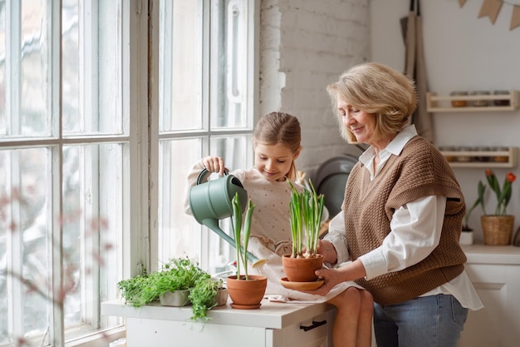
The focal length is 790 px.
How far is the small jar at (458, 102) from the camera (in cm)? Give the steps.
Edge pixels: (450, 94), (468, 94)
Actual span ≈ 9.8 cm
Span in the image = 468 − 450 = 18 px
Distance from the camera = focal length × actual span ÷ span in the image = 790 × 9.8 ÷ 18 = 430.1 cm
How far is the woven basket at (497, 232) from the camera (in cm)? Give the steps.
Edge pixels: (481, 224), (513, 224)
Actual span ≈ 17.2 cm
Span in the image = 513 − 481 = 32 px
Distance from the camera = focal length × actual span ÷ span in the image = 790 × 17.2 ÷ 32 = 424.6 cm
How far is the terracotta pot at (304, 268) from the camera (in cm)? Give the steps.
Edge pixels: (283, 266), (322, 266)
Actual span ≈ 11.6 cm
Span in the image = 322 − 283 = 39 px
Distance from the camera = focal length × actual span ÷ span in the image = 790 × 11.6 ÷ 39 = 235.0 cm
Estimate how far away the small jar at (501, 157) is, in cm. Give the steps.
Edge pixels: (492, 157), (508, 157)
Actual span ≈ 8.7 cm
Span in the image = 508 − 492 = 16 px
Distance from the camera = focal length × actual span ÷ span in the image = 790 × 8.7 ÷ 16 = 429.6 cm
